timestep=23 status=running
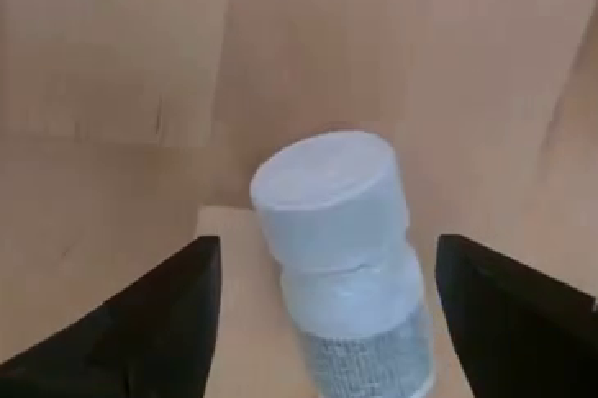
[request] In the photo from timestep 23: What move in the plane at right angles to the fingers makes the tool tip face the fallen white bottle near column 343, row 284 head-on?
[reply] 5 millimetres to the right, then 5 millimetres down
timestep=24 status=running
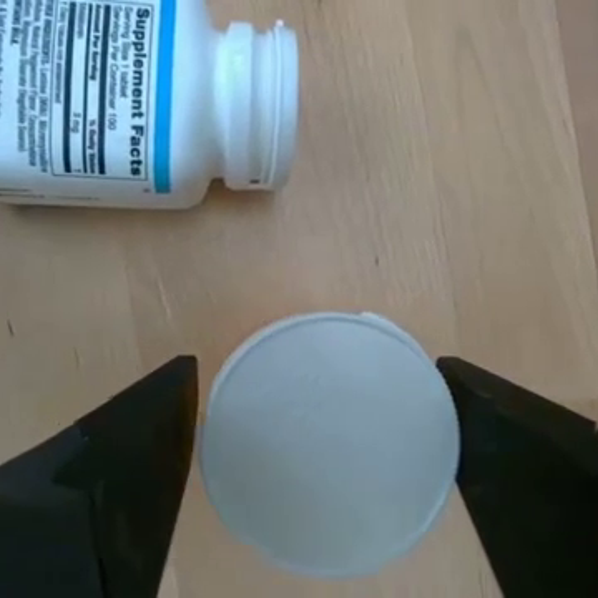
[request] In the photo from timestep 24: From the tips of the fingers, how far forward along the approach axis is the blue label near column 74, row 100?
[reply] 26 millimetres
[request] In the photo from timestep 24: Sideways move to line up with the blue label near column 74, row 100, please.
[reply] 52 millimetres to the left
